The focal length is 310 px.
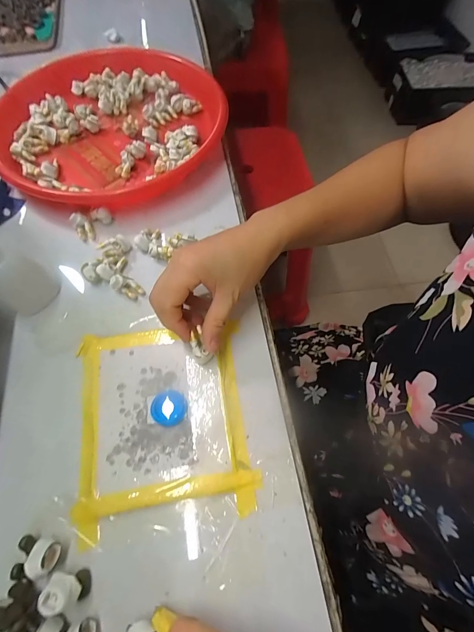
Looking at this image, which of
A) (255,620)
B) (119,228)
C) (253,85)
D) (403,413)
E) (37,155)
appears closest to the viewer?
(255,620)

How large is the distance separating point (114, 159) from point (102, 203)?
10.2 centimetres

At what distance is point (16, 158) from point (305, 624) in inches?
22.02

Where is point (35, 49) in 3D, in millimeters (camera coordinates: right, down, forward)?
(-335, -439, 553)

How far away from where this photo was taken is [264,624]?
19.4cm

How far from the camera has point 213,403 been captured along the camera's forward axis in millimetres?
269

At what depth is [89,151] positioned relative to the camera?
42.6 centimetres

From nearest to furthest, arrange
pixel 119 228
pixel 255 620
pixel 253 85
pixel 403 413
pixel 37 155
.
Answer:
pixel 255 620 → pixel 403 413 → pixel 119 228 → pixel 37 155 → pixel 253 85

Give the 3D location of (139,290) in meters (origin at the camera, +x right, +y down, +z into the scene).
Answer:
(-0.100, -0.024, 0.322)

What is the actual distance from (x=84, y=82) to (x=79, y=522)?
556 mm

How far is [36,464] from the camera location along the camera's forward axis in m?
0.25

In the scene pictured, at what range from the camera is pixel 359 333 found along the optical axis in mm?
493

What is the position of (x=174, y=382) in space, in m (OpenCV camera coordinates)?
(-0.056, 0.062, 0.277)

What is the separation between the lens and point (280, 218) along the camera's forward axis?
273 mm

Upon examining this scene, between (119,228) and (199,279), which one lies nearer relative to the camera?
(199,279)

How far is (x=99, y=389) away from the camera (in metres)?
0.28

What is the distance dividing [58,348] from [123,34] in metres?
0.88

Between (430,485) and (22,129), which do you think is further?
(22,129)

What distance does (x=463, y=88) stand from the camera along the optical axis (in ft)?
5.72

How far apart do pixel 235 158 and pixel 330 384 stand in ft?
1.95

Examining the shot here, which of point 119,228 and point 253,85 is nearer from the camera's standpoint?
point 119,228

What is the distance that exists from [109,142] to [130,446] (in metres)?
0.39

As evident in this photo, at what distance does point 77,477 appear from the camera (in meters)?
0.25
